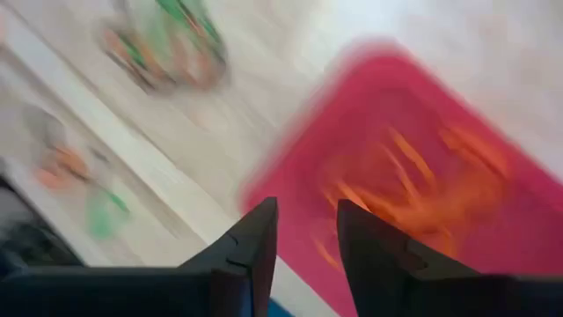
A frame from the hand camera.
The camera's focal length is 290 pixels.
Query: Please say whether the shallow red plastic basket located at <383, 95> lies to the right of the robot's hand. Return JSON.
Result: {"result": true}
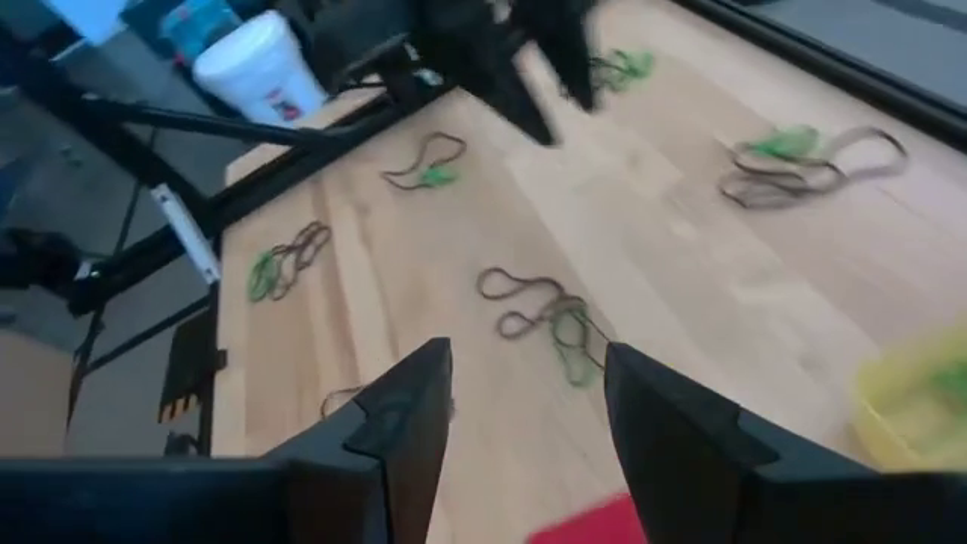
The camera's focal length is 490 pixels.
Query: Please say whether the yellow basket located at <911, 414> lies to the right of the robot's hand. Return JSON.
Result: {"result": true}
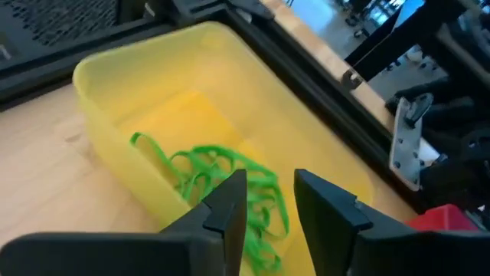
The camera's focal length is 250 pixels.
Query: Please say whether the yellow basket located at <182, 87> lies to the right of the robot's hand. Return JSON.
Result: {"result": false}
